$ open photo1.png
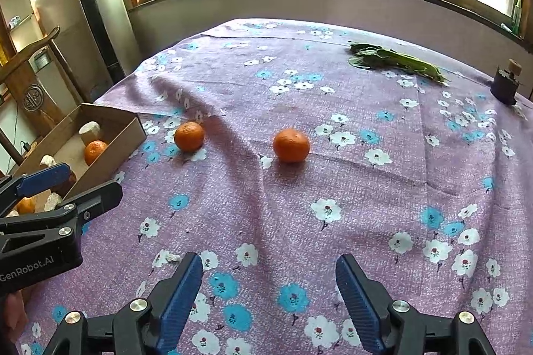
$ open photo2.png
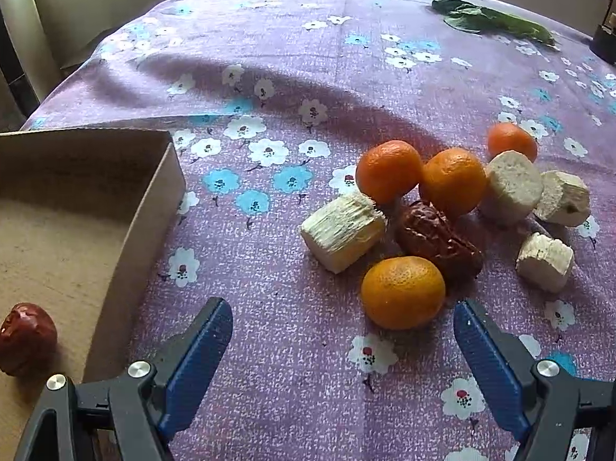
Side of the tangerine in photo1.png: left.
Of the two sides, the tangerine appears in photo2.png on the right.
